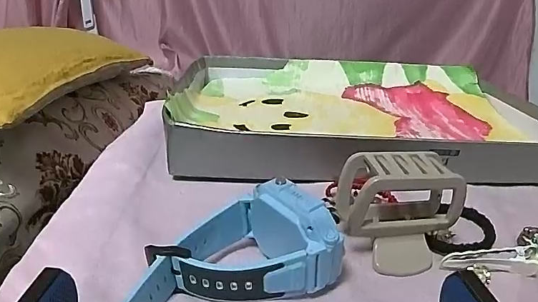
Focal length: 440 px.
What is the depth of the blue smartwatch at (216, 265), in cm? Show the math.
Actual size ~ 8.8 cm
Edges: (126, 300), (334, 221)
Size in pixels = sqrt((334 - 126)**2 + (300 - 221)**2) = 222 px
Distance from the camera = focal length * actual size / size in pixels = 440 * 8.8 / 222 = 17.4 cm
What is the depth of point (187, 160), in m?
0.273
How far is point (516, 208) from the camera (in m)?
0.261
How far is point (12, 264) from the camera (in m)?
0.479
